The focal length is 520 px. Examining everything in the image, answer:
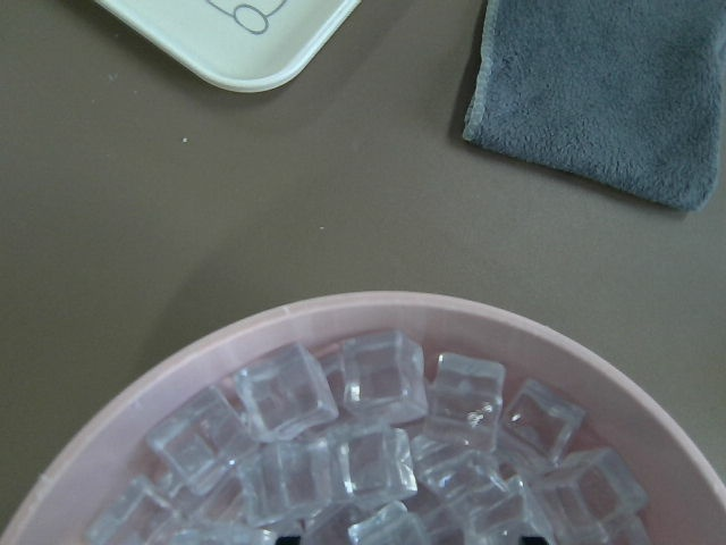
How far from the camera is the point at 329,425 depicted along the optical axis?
0.165 m

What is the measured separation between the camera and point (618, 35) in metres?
0.265

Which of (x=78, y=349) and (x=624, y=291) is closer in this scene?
(x=78, y=349)

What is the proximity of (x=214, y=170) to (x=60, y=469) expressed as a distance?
15.2 cm

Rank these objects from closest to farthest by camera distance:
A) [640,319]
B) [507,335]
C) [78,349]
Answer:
[507,335]
[78,349]
[640,319]

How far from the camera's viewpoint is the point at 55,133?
0.238 meters

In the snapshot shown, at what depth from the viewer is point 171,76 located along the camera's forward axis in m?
0.248

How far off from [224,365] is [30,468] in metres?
0.124

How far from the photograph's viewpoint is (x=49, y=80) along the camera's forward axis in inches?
9.54

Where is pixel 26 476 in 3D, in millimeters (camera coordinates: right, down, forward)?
(-136, 83, 210)

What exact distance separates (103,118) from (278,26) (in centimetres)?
9.3

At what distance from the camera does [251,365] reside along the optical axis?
161 millimetres

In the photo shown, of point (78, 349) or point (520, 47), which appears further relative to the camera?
point (520, 47)

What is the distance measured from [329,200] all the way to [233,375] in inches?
4.25

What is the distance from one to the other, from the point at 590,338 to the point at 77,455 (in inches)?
8.28

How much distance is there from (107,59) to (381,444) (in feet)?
0.708

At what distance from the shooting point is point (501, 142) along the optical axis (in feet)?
0.807

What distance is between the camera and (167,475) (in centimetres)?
16.0

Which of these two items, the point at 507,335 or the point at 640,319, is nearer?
the point at 507,335

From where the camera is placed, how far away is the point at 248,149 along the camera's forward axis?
0.804 ft

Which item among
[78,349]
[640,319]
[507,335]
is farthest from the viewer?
[640,319]

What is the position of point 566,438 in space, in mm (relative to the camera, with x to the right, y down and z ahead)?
(64, 53, 165)

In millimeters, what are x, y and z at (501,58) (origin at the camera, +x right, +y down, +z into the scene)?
(67, -103, 255)
